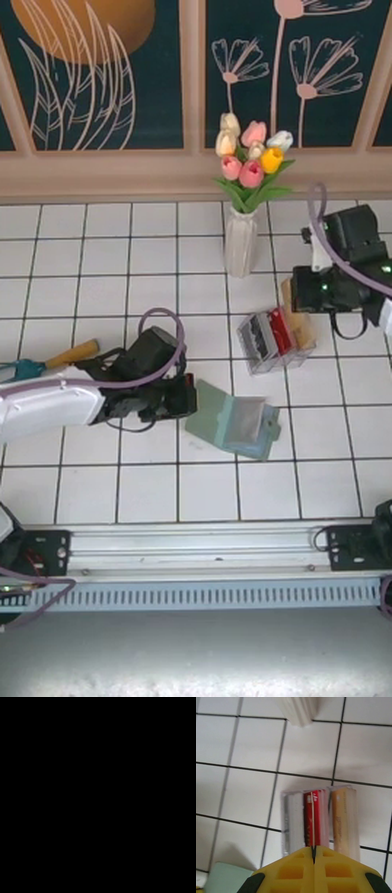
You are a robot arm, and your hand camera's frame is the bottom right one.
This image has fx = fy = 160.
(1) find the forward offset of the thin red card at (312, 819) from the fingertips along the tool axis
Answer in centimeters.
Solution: 11 cm
